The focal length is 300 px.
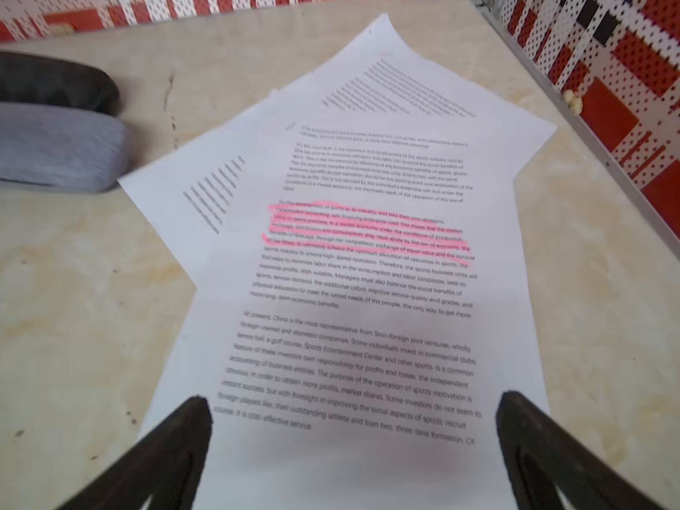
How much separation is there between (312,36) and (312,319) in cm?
33.2

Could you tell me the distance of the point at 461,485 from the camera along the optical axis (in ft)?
0.498

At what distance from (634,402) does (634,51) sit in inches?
11.46

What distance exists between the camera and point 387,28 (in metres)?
0.336

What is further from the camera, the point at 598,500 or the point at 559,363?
the point at 559,363

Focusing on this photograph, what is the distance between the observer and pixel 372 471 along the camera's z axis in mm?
157

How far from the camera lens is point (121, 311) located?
205 millimetres

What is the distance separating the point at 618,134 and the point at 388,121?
23.7 cm

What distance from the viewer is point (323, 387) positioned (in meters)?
0.176

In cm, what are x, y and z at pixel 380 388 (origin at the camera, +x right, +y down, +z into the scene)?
(2.4, 7.3, 17.5)

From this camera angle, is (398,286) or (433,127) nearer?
(398,286)

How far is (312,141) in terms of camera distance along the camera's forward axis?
270mm

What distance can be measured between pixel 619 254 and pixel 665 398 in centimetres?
8.9

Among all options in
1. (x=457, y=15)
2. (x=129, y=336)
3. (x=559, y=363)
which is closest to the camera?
(x=559, y=363)

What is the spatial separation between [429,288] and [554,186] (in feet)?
0.455

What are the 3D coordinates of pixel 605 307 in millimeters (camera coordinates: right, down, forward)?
(175, 32, 190)

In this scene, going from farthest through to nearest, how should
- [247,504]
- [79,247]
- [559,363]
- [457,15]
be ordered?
[457,15]
[79,247]
[559,363]
[247,504]

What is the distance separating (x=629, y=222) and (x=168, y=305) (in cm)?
33.9

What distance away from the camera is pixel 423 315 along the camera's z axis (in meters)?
0.193

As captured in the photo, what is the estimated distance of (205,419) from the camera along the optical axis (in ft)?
0.325

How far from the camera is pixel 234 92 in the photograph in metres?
0.312

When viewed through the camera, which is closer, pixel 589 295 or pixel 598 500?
pixel 598 500

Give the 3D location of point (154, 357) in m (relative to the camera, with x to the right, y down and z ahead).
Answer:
(-0.115, 0.059, 0.190)
